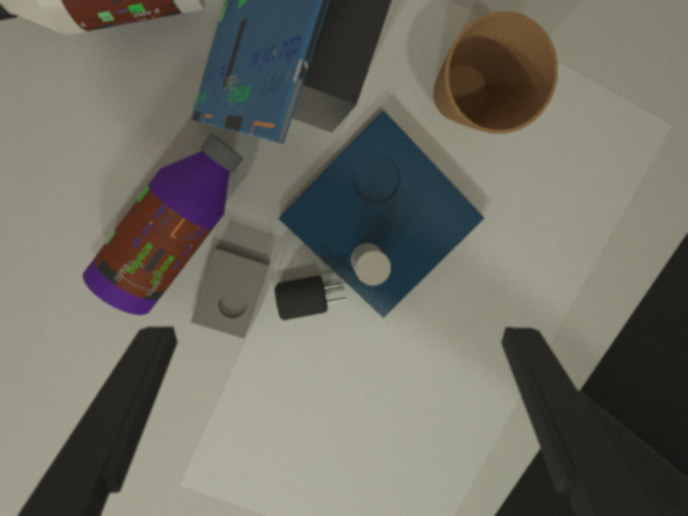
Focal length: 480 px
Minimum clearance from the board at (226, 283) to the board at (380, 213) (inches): 1.3 inches
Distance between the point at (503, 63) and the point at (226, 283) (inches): 10.8 inches
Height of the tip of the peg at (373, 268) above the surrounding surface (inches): 1.5 inches
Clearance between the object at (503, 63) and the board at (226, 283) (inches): 7.2 inches
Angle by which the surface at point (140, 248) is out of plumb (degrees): 87 deg
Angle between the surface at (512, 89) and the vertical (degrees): 10 deg
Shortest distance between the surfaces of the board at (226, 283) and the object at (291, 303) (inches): 0.4 inches
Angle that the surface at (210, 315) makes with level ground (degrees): 0 deg
